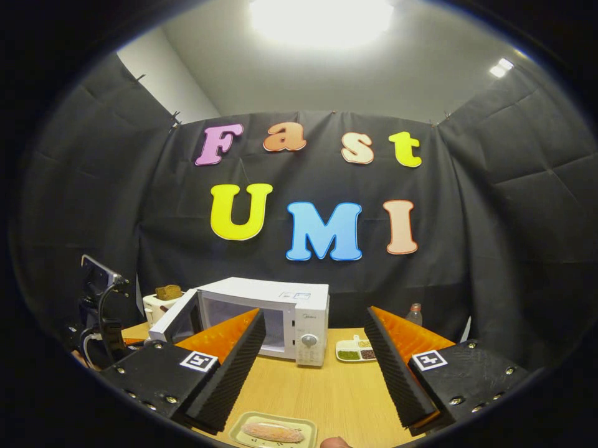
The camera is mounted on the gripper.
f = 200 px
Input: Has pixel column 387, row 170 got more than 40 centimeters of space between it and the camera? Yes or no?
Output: yes
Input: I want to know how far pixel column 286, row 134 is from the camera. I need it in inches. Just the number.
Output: 42.2
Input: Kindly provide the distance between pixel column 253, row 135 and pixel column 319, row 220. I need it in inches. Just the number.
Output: 28.9
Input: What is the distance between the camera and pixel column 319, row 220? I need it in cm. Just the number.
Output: 93.9
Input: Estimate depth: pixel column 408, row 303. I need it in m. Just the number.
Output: 0.786
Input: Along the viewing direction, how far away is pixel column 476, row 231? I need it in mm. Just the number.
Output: 664
